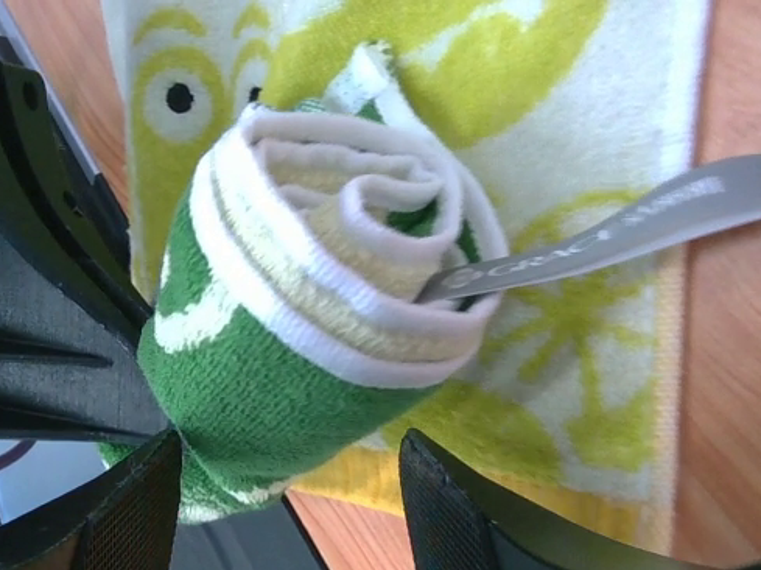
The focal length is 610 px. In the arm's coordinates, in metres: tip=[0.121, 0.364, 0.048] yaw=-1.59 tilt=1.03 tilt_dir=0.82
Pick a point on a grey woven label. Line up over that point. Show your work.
Grey woven label: at (739, 190)
Spot straight below the gripper: (290, 453)
Gap right in the image ≈ 0.076 m
Gap up in the image ≈ 0.060 m
Image right, in the arm's axes = (cos(yaw), sin(yaw)) = (cos(-1.59), sin(-1.59)) = (-0.019, -1.000)
Image up, in the arm's axes = (-sin(yaw), cos(yaw)) = (1.000, -0.019)
Move = gap right × image right + gap up × image up = 0.076 × (-0.019, -1.000) + 0.060 × (1.000, -0.019) = (0.059, -0.077) m
New position = tip + move = (0.121, 0.364) + (0.059, -0.077) = (0.180, 0.287) m
Length of the move = √(0.059² + (-0.077)²) = 0.097 m
Lined up before the move (within 0.02 m)? 0.097 ≥ 0.02, so no
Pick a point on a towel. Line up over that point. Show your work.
Towel: at (562, 100)
Spot straight below the gripper: (290, 453)
Gap right in the image ≈ 0.043 m
Gap up in the image ≈ 0.079 m
Image right, in the arm's axes = (cos(yaw), sin(yaw)) = (cos(-1.59), sin(-1.59)) = (-0.019, -1.000)
Image up, in the arm's axes = (-sin(yaw), cos(yaw)) = (1.000, -0.019)
Move = gap right × image right + gap up × image up = 0.043 × (-0.019, -1.000) + 0.079 × (1.000, -0.019) = (0.078, -0.045) m
New position = tip + move = (0.121, 0.364) + (0.078, -0.045) = (0.199, 0.319) m
Length of the move = √(0.078² + (-0.045)²) = 0.090 m
Lined up before the move (within 0.02 m)? 0.090 ≥ 0.02, so no
